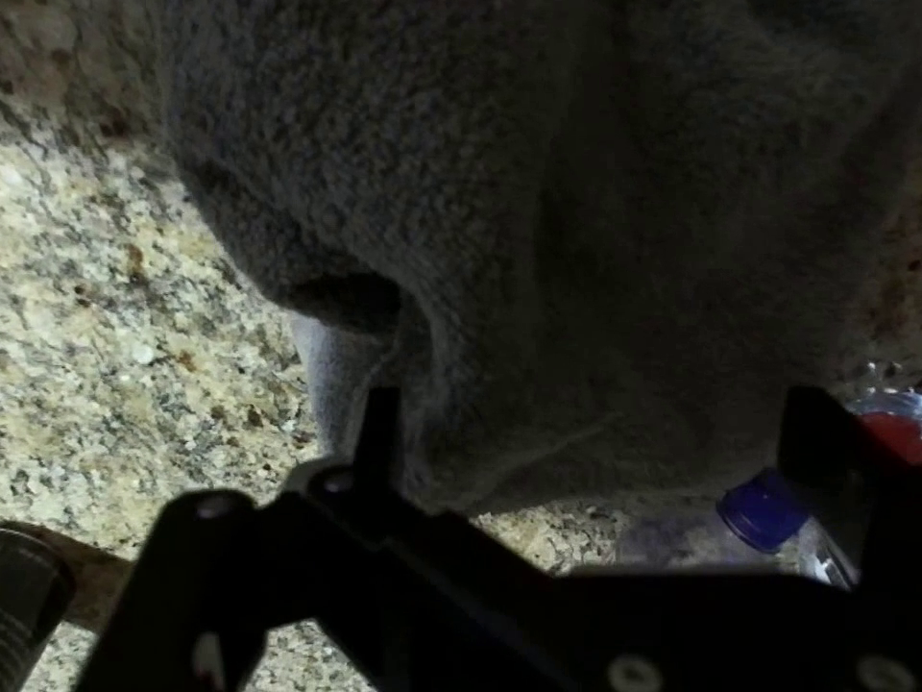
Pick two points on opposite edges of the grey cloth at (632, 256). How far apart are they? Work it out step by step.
True size ≈ 20.2 cm
Opposite edges: (230, 256), (868, 256)
Size in the image = 868 - 230 = 638 px
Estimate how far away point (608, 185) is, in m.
0.174
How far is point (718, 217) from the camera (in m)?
0.191
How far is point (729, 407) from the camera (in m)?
0.241
